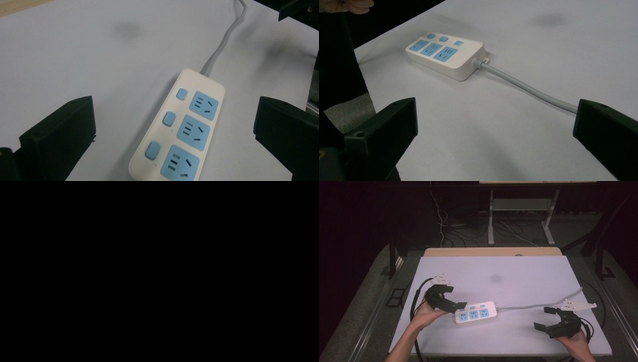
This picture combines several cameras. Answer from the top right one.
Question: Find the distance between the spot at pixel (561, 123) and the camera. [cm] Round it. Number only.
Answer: 17

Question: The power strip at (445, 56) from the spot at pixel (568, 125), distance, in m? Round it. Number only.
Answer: 0.20

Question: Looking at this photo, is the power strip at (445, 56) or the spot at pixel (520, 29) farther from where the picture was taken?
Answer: spot at pixel (520, 29)

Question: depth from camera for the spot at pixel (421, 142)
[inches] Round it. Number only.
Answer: 8

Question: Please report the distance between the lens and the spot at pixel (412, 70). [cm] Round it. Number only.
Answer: 32

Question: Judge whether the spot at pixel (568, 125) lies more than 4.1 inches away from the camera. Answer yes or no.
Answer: yes

